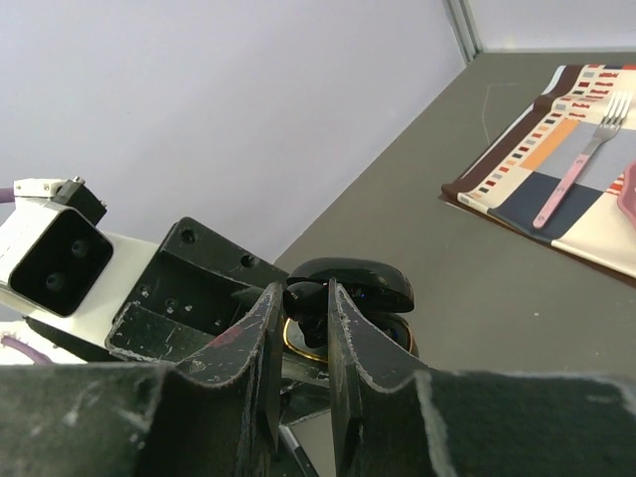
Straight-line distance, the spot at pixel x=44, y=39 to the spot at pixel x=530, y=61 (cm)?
About 73.6 cm.

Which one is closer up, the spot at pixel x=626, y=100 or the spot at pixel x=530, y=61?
The spot at pixel x=626, y=100 sits closer.

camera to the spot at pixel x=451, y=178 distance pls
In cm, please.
59.4 cm, roughly.

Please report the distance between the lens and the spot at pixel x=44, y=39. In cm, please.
It's 48.3 cm away.

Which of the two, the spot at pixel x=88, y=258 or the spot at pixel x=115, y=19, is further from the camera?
The farther one is the spot at pixel x=115, y=19.

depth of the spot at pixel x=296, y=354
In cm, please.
It's about 15.8 cm away.

